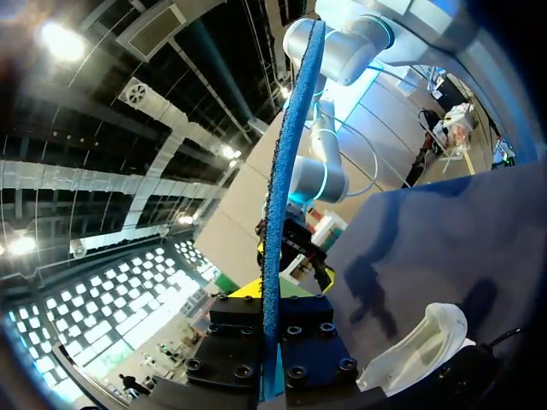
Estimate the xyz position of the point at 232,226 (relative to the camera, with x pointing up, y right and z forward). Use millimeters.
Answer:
(-250, -557, 2524)

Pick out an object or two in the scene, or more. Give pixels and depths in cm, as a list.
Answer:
- insole (282, 171): 6.4 cm

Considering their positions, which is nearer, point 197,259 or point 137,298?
point 137,298

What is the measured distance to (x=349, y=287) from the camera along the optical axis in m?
0.503

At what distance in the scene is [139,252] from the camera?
7.105 metres

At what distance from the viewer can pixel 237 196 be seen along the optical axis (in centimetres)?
242.7

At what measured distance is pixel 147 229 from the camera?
274.14 inches

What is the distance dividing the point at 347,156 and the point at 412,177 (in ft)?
3.319

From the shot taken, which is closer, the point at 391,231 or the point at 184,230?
the point at 391,231

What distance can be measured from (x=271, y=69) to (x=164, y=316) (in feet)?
37.599

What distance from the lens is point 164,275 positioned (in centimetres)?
714.9

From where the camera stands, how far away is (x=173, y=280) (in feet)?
23.741

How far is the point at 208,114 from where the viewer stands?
5.782 meters

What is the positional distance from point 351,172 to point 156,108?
17.330 ft

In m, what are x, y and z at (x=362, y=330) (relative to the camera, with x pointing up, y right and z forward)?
(-0.280, 0.208, 0.307)

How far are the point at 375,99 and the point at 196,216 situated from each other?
8.649 m

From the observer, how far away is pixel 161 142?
4987 mm

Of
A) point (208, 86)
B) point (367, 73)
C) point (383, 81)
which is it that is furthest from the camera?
point (208, 86)
